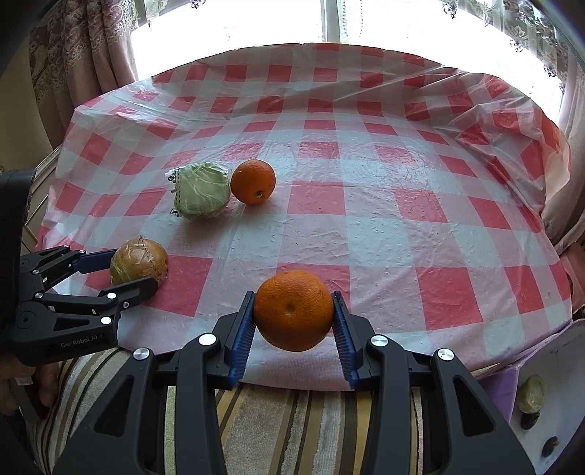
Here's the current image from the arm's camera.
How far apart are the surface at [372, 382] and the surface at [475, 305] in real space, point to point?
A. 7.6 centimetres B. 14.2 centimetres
B. 14.2 centimetres
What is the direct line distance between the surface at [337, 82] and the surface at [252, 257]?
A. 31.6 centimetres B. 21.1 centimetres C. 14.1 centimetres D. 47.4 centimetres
D. 47.4 centimetres
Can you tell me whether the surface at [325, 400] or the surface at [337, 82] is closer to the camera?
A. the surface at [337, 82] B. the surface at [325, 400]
B. the surface at [325, 400]
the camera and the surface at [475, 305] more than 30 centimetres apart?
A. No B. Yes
A. No
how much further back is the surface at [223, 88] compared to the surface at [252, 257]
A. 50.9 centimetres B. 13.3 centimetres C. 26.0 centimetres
C. 26.0 centimetres
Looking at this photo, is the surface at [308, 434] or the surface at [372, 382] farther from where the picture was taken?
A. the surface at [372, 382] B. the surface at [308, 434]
B. the surface at [308, 434]
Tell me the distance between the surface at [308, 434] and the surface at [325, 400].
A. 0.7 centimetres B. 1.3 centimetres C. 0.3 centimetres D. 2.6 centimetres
D. 2.6 centimetres
